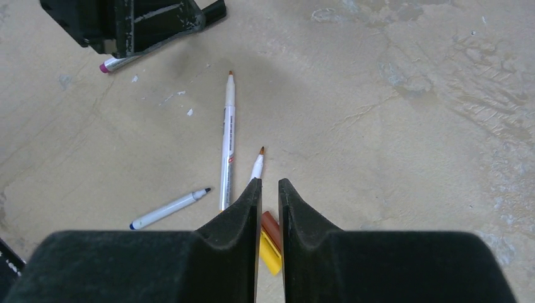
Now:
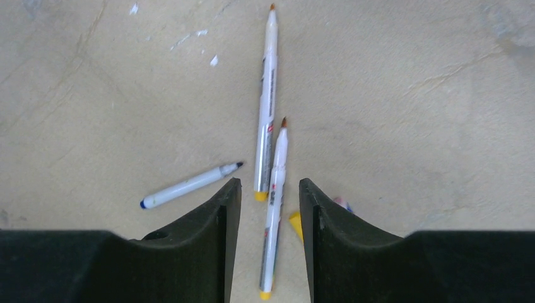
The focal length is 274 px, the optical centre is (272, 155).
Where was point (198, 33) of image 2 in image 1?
[179, 93]
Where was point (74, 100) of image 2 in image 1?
[86, 145]
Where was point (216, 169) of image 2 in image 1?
[190, 194]
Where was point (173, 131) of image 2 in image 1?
[158, 166]
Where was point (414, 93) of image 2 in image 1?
[338, 128]
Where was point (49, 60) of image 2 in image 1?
[72, 117]
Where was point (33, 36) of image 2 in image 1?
[63, 101]
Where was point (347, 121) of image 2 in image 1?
[290, 152]
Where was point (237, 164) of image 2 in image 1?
[206, 189]
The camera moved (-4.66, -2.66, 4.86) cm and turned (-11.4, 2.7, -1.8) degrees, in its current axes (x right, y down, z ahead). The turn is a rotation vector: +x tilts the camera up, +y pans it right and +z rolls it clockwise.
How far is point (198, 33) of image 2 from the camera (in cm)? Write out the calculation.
Same point in image 1: (179, 93)
Lens distortion: small
With the camera's turn undone = (179, 93) rotated by (11.4, -2.7, 1.8) degrees = (160, 27)
Disparity in x = 160 - 198 = -38 px
Pixels from centre = 160 - 272 = -112 px
Depth = (focal length · move right - pixels from centre · move ahead) / disparity = (274 · (-4.66) - (-112) · 4.86) / (-38) = (-1276.84 - (-544.32)) / (-38) = -732.52 / (-38) = 19.3 cm
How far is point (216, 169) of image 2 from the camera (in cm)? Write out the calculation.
Same point in image 1: (190, 194)
Lens distortion: small
With the camera's turn undone = (190, 194) rotated by (11.4, -2.7, 1.8) degrees = (176, 137)
Disparity in x = 176 - 216 = -40 px
Pixels from centre = 176 - 272 = -96 px
Depth = (focal length · move right - pixels from centre · move ahead) / disparity = (274 · (-4.66) - (-96) · 4.86) / (-40) = (-1276.84 - (-466.56)) / (-40) = -810.28 / (-40) = 20.3 cm
